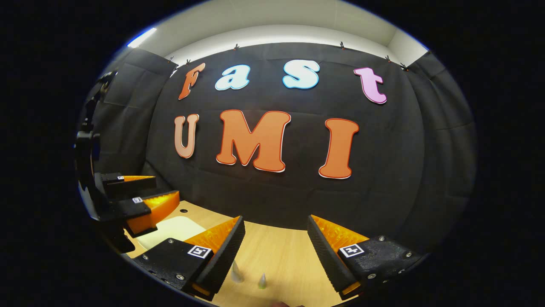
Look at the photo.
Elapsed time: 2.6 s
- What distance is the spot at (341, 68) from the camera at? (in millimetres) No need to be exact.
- 424 millimetres
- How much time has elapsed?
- 2.6 seconds
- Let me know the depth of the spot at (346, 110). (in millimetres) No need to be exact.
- 464 millimetres
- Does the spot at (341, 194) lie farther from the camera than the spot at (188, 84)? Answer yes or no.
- No
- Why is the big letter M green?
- The M isn't green; it's orange.
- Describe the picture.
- A fisheye view shows black and orange gripper jaws over a light wooden surface, with colourful letters spelling "Fast UMI" on a black backdrop.
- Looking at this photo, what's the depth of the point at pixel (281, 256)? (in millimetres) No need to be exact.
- 478 millimetres
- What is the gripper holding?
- The gripper's jaws are open and don't appear to be holding anything.
